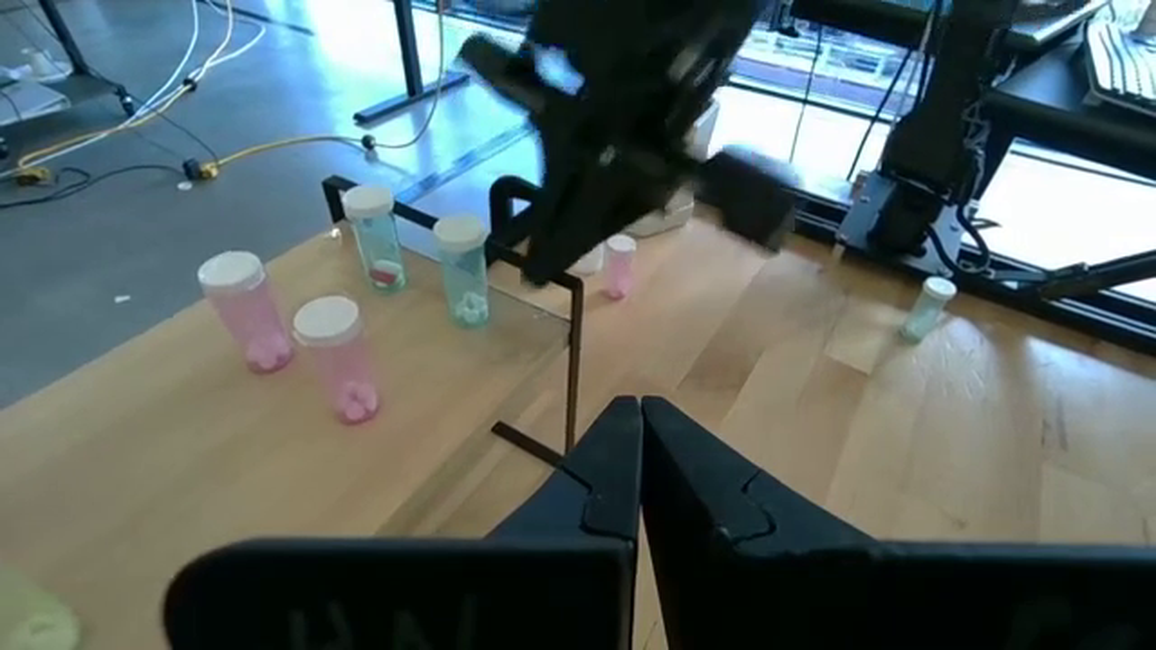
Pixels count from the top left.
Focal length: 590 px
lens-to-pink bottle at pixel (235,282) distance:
27 centimeters
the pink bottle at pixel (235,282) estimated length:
7 centimeters
